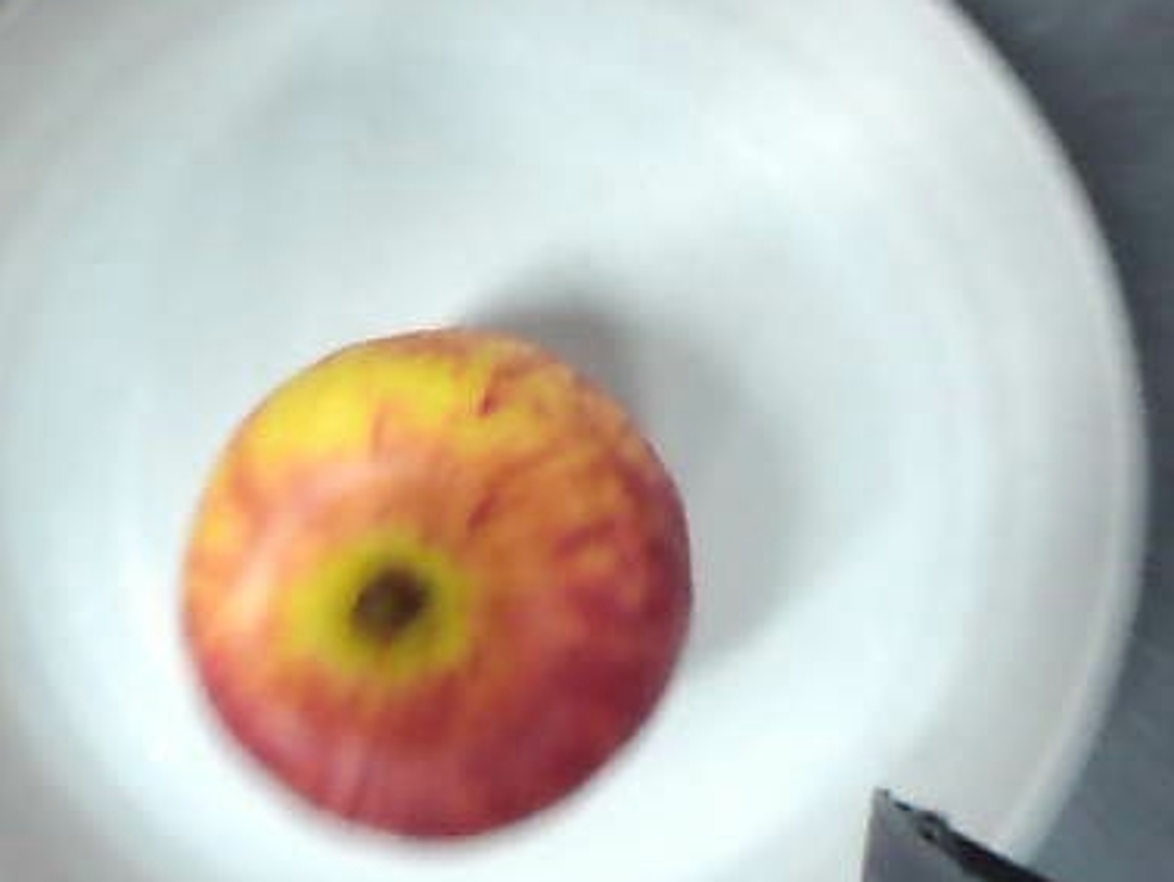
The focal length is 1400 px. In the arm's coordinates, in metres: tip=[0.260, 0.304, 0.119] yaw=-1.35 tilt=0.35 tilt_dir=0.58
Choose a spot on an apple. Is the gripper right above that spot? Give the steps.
Apple: at (439, 579)
Spot straight below the gripper: (455, 748)
Gap right in the picture ≈ -0.002 m
Gap up in the picture ≈ 0.021 m
Picture right, in the arm's axes = (cos(yaw), sin(yaw)) = (cos(-1.35), sin(-1.35)) = (0.219, -0.976)
Picture up, in the arm's axes = (-sin(yaw), cos(yaw)) = (0.976, 0.219)
Move = gap right × picture right + gap up × picture up = -0.002 × (0.219, -0.976) + 0.021 × (0.976, 0.219) = (0.020, 0.007) m
Goal = tip + move = (0.260, 0.304) + (0.020, 0.007) = (0.280, 0.311) m
Length of the move = √(0.020² + 0.007²) = 0.021 m
Lined up (within 0.02 m)? 0.021 ≥ 0.02, so no
